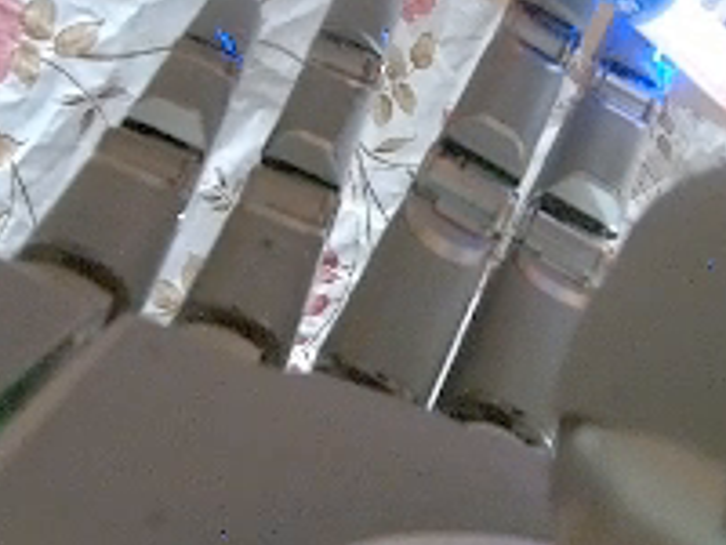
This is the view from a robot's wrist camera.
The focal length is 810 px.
[request] How far is the surface at (x=466, y=34) away from the surface at (x=27, y=12)? A rough figure will do. Write numbers in words.
[reply] twenty-seven centimetres
[request] Which is nearer to us in this shot, the surface at (x=12, y=223) or the surface at (x=412, y=19)?
[reply] the surface at (x=12, y=223)
[request] which is deeper the surface at (x=448, y=16) or the surface at (x=27, y=12)
[reply] the surface at (x=448, y=16)
[request] So how far away from us is the surface at (x=433, y=128) in this picture? A rough figure will do. Write numbers in words.
[reply] fifty-four centimetres
[request] How far does the surface at (x=466, y=34) lie from the point of view of this shot? A rough figure will do. Write numbers in words.
[reply] fifty-five centimetres
[request] Quick check: how far is the surface at (x=448, y=16) from the surface at (x=259, y=92)? A rough figure will do. Write numbers in words.
[reply] fourteen centimetres
